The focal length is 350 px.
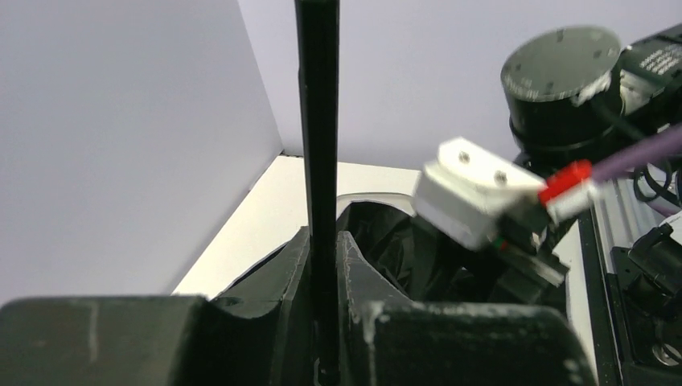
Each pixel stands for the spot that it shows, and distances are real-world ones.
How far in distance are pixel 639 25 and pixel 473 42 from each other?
24.6 cm

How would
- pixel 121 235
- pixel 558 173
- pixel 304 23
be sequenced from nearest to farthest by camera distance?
pixel 304 23, pixel 558 173, pixel 121 235

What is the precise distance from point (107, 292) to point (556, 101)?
64.6cm

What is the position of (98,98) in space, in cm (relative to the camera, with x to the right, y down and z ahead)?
(-35.3, -14.5, 50.5)

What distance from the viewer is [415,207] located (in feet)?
0.601

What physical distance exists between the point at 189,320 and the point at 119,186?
62.1 cm

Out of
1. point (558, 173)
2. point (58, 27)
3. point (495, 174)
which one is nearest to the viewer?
point (495, 174)

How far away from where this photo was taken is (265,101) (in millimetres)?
898

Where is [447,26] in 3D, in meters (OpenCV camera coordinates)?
(0.202, -0.317, 0.643)

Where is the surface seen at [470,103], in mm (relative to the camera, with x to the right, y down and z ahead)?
(273, -196, 723)

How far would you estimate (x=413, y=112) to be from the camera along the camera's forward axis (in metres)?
0.785

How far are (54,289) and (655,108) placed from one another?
668mm

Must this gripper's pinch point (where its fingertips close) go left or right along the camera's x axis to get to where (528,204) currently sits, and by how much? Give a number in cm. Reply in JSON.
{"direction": "right", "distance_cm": 9.0}

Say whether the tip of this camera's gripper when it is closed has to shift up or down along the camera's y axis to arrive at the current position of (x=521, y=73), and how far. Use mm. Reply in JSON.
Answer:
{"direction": "up", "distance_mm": 86}

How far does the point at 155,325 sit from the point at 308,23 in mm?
52

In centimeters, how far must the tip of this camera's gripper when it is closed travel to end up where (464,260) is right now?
11.6

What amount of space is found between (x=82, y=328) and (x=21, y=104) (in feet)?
1.794

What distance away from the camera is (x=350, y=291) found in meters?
0.081

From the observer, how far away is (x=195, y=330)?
0.032 m

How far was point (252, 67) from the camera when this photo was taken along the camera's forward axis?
0.834 meters

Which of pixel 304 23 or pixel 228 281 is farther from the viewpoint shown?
pixel 228 281

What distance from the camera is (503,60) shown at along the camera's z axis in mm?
647

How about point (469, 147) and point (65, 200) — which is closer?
point (469, 147)

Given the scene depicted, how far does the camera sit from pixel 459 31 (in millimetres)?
641

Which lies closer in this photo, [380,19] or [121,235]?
[121,235]

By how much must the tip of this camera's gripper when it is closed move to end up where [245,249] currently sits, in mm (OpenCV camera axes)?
(-190, 92, 577)

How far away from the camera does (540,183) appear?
16.0 cm
